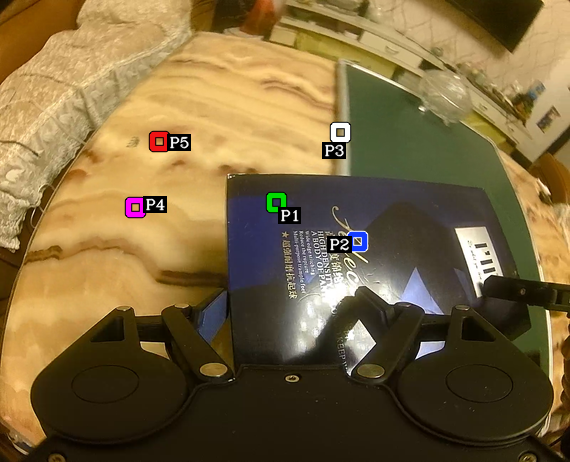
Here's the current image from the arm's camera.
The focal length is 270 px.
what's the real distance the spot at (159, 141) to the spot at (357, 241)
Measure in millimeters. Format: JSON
{"estimate_mm": 294}
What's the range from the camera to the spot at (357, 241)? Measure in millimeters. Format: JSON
{"estimate_mm": 171}
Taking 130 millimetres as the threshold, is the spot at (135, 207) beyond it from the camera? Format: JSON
{"estimate": true}
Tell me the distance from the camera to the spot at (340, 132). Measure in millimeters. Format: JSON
{"estimate_mm": 403}
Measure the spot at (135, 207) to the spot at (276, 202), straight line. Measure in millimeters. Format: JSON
{"estimate_mm": 190}
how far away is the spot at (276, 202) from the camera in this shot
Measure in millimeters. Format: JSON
{"estimate_mm": 176}
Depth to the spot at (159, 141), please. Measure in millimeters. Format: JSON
{"estimate_mm": 318}
